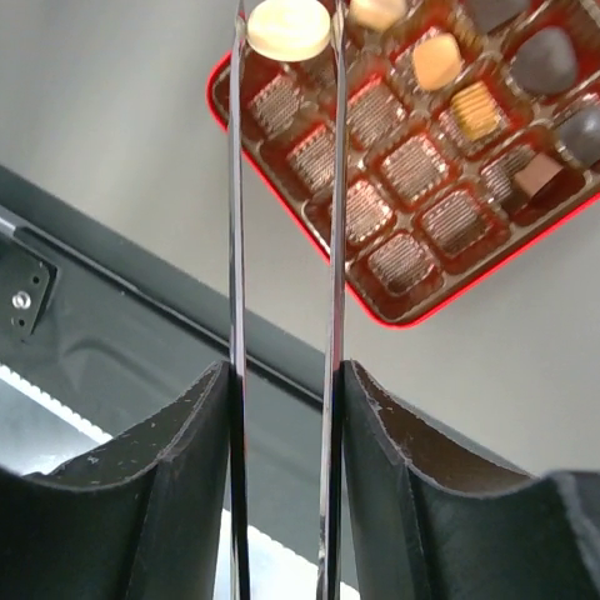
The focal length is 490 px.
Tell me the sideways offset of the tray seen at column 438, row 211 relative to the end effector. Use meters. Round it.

0.09 metres to the right

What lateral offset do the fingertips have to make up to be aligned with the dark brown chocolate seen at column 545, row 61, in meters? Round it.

0.14 metres to the right

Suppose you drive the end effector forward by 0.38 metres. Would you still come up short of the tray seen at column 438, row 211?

No

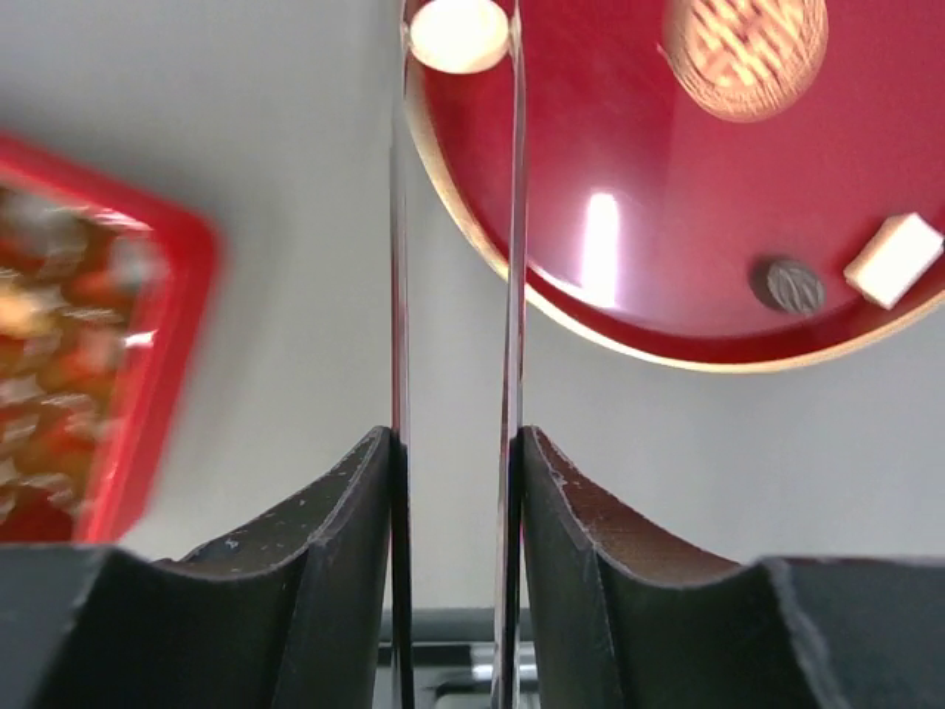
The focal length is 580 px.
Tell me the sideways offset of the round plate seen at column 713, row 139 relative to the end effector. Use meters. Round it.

0.12 metres to the right

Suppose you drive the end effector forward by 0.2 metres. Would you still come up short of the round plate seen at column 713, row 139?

No

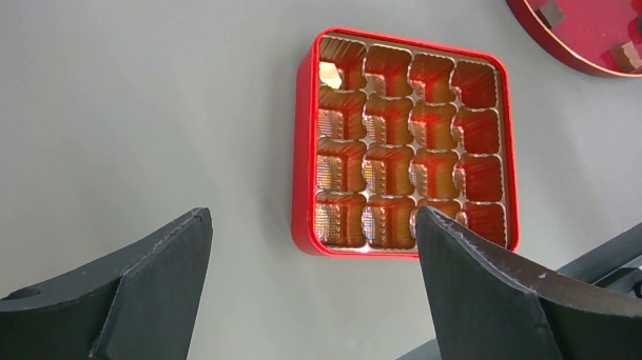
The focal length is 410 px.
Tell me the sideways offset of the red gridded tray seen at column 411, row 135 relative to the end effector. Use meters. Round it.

0.08 metres to the right

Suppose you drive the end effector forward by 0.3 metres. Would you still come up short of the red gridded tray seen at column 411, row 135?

No

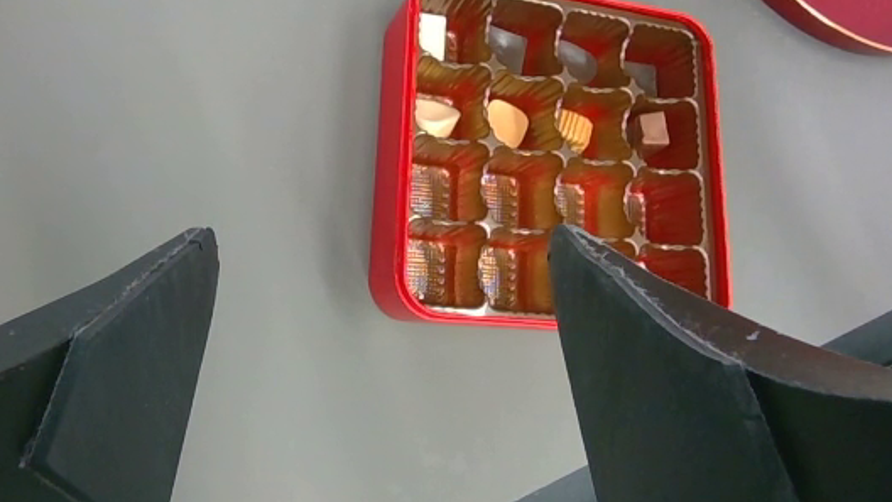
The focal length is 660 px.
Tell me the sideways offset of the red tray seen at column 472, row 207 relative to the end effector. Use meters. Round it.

0.05 metres to the right

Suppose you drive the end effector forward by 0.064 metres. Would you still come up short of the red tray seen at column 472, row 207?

Yes

